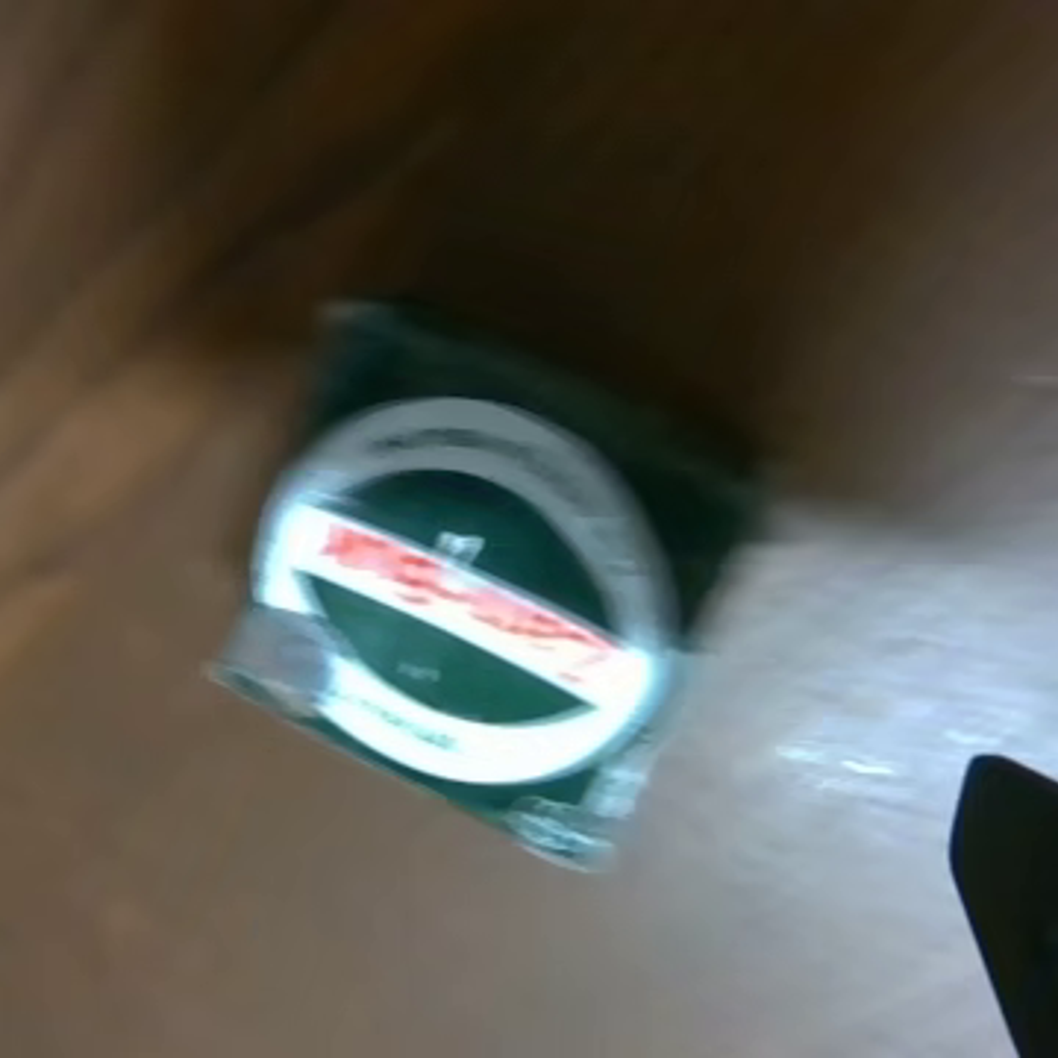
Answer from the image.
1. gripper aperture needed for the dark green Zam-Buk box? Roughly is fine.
about 6 centimetres
